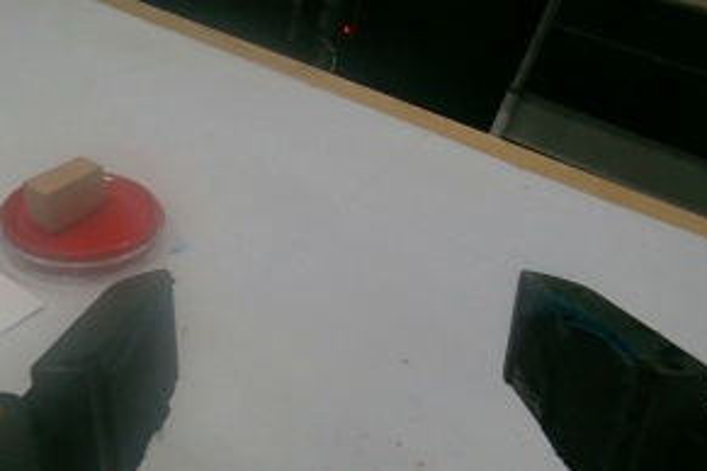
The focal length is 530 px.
<question>Estimate the distance between the camera and the round red ink dish. Measure in centimeters.</question>
<answer>25.6 cm.</answer>
<question>Tell me the width of the small brown block in the real world. Measure in centimeters.</question>
<answer>That'd be about 2.5 cm.</answer>
<question>Using depth, how far is the small brown block @ [64, 190] from the round red ink dish @ [112, 236]? Measure in centimeters.</question>
<answer>About 3.0 cm apart.</answer>
